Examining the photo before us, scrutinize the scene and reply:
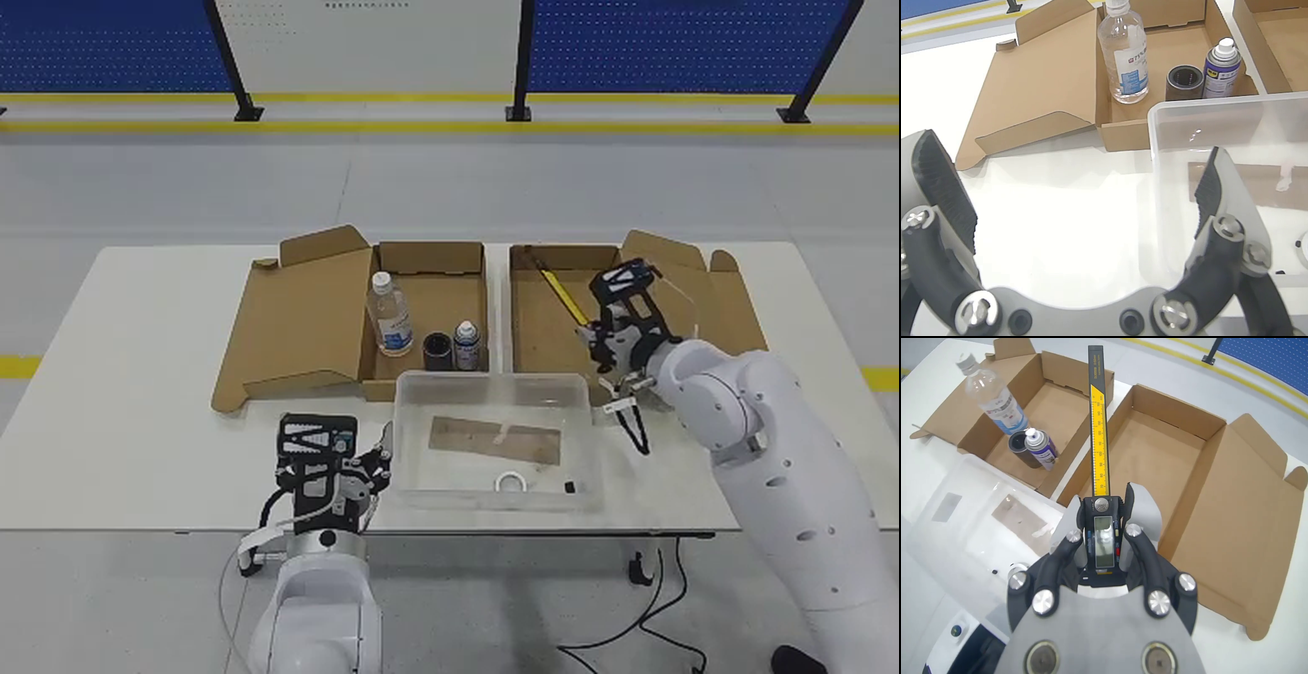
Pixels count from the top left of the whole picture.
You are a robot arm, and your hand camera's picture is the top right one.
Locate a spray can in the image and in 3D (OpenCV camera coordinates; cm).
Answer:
(1222,69), at (15.5, -13.0, 35.1)

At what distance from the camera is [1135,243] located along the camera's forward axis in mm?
352

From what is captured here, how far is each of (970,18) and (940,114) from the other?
8.438 feet

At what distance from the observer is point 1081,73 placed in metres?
0.428

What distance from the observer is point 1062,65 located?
0.462 m

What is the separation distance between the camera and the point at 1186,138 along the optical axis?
37.1 centimetres

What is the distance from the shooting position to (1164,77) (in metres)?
0.477

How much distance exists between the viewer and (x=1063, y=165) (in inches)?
16.50

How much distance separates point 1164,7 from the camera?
50.5cm

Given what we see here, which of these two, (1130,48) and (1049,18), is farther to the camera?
(1049,18)

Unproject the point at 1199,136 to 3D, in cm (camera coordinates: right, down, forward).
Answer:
(12.6, -4.3, 36.5)

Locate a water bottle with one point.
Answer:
(1125, 51)

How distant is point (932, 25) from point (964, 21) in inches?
16.71

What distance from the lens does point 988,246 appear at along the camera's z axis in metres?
0.373

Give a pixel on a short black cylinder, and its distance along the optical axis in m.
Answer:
(1185, 82), 0.395 m

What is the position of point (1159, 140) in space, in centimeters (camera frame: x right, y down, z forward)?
(7.5, -3.8, 37.2)

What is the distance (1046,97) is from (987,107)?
0.140m

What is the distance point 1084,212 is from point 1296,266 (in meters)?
0.251

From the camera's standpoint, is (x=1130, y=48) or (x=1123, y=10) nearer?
(x=1123, y=10)

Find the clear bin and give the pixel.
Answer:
(1281, 101)

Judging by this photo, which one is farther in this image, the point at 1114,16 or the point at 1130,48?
the point at 1130,48
